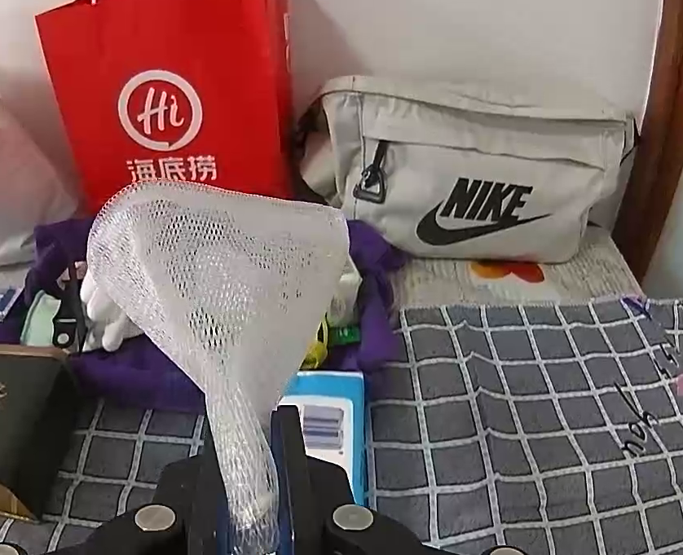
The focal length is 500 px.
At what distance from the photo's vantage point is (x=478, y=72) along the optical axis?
0.550 meters

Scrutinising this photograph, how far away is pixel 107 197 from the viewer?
505mm

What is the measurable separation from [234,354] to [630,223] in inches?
28.29

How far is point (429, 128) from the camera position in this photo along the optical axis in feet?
1.513

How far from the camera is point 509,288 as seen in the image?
1.628 feet

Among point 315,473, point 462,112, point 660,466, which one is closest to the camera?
point 315,473

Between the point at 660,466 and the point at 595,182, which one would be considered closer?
the point at 660,466

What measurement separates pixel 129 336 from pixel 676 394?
0.502 m

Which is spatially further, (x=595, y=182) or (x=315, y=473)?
(x=595, y=182)

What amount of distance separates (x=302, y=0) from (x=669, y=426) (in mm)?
556

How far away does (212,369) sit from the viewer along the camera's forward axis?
4.19 inches

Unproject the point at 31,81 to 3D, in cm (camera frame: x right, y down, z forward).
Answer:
(-37.9, -25.5, 51.0)

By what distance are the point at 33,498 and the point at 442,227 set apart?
0.430 metres

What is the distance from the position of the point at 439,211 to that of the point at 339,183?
0.350ft

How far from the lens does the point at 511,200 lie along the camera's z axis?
0.480 m

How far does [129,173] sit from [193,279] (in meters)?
0.429

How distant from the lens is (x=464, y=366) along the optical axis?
409 mm

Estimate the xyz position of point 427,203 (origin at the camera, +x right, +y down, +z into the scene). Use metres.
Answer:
(0.085, -0.072, 0.484)

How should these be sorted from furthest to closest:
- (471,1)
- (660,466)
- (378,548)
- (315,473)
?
(471,1)
(660,466)
(315,473)
(378,548)

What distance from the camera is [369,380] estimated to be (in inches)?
13.53

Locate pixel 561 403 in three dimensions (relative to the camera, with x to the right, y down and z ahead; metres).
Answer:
(0.188, 0.102, 0.386)

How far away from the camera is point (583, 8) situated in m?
0.498
